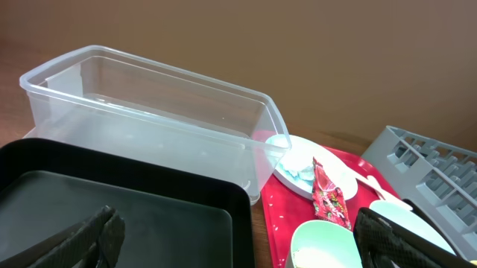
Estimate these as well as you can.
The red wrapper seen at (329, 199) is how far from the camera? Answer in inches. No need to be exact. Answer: Close to 14 inches.
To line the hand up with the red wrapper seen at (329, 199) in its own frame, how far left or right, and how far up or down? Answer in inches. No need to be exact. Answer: Move the gripper 5 inches to the right and 7 inches down.
